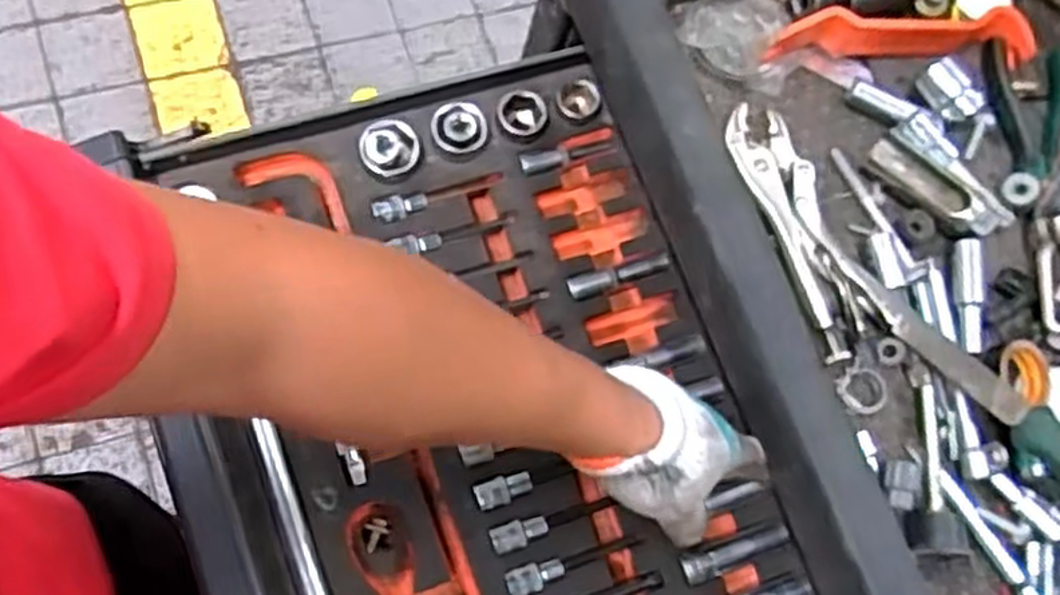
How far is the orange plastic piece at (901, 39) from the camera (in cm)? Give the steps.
Edges: (777, 34), (1037, 39)
Actual size ~ 17.8 cm
Size in pixels = sqrt((1037 - 777)**2 + (39 - 34)**2) = 260 px
Focal length ~ 900 px
Depth = focal length * actual size / size in pixels = 900 * 17.8 / 260 = 61.6 cm
